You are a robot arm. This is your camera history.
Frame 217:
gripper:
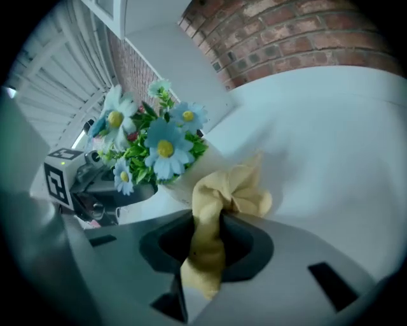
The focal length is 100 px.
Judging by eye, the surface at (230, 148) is 233 millimeters from the camera.
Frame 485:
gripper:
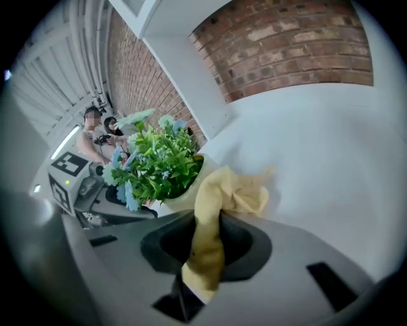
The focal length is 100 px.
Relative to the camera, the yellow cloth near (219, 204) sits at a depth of 96 millimeters.
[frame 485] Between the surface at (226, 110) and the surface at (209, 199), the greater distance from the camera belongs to the surface at (226, 110).
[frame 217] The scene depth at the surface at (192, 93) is 306 millimeters.
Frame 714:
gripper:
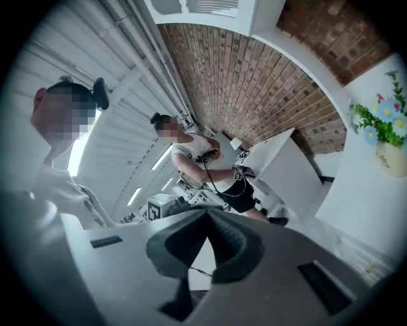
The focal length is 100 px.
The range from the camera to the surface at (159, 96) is 1762 millimeters.
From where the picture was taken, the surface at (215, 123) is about 2228 millimeters away.
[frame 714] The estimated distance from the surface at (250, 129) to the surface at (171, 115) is 2280 millimeters.
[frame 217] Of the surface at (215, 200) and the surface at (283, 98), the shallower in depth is the surface at (215, 200).
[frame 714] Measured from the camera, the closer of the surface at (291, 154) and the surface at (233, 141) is the surface at (291, 154).
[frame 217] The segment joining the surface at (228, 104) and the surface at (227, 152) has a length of 310 millimeters.
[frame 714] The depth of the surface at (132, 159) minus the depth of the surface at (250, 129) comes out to 1114 millimeters.
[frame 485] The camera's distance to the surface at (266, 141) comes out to 236 millimeters.
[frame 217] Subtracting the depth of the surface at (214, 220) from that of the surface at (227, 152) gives 137 millimeters.
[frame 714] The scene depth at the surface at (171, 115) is 2566 millimeters.
